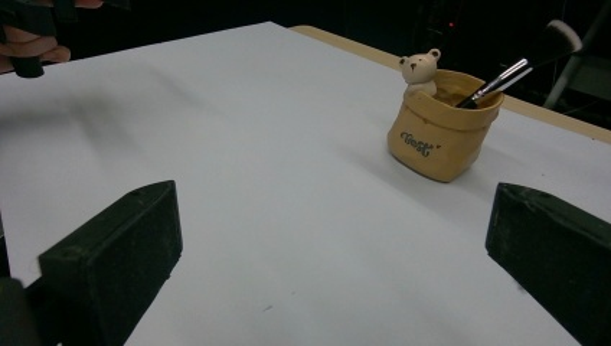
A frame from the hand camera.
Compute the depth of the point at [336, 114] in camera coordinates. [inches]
about 15.0 inches
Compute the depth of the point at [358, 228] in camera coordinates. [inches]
about 9.7 inches
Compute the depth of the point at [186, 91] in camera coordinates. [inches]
about 16.7 inches
